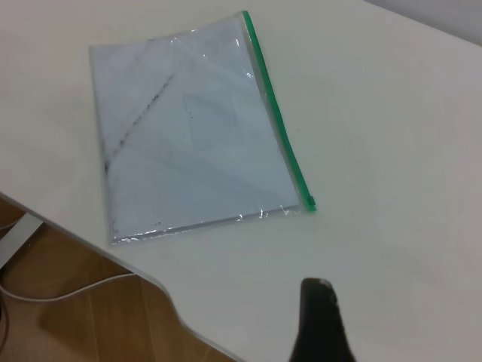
Operator: Give your best guess for how wide the bag is. [centimeters]
Robot: I'd put it at 23.8 centimetres.
